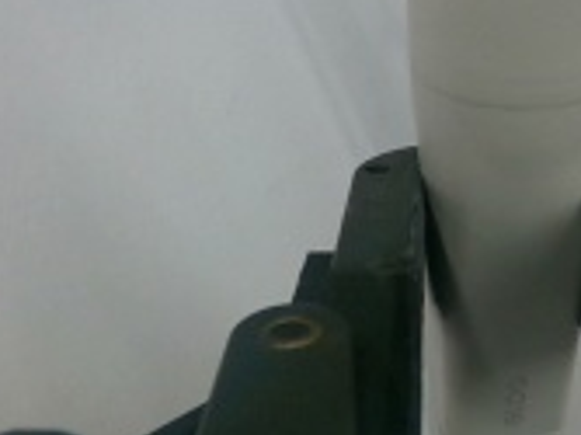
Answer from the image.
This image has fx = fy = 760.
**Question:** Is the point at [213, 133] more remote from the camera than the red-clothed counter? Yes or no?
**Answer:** Red-clothed counter not visible

**Question:** quick check: the point at [262, 116] or the point at [547, 332] closer to cam?
**Answer:** The point at [547, 332]

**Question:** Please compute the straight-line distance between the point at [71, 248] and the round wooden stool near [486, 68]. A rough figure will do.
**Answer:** Not in frame

**Question:** Check whether the camera can see a white plastic tube. Yes or no?
**Answer:** Yes

